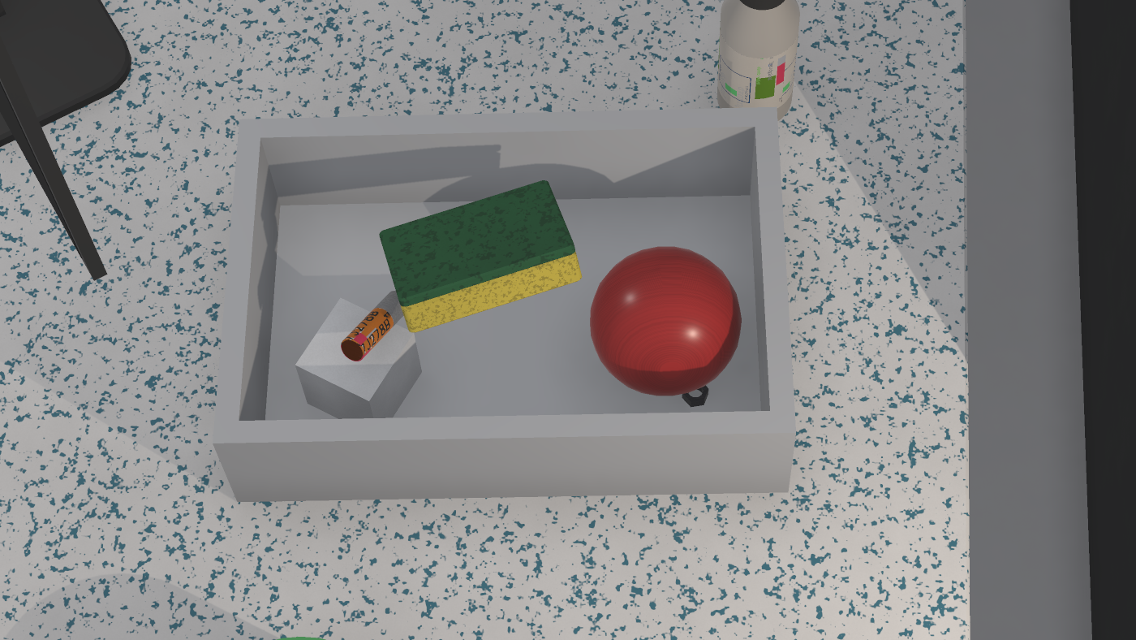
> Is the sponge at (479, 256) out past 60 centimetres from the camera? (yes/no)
Yes
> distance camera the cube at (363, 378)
115.7 centimetres
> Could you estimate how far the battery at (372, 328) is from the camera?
115.0 centimetres
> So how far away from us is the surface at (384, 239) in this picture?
117.1 centimetres
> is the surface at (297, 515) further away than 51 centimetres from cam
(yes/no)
Yes
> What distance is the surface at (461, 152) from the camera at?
121.7 centimetres
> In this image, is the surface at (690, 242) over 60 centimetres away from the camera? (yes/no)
Yes
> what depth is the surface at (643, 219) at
125.3 centimetres
